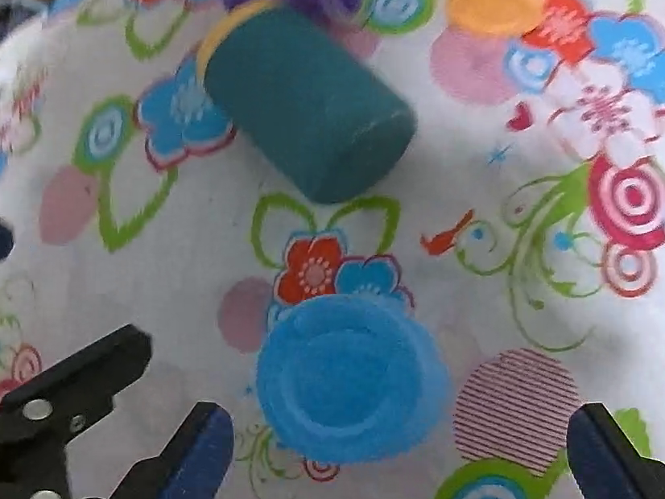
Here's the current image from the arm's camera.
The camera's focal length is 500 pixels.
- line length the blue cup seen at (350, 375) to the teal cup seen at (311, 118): 11.4 centimetres
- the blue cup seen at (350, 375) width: 6.0 centimetres
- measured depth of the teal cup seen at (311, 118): 20.3 centimetres
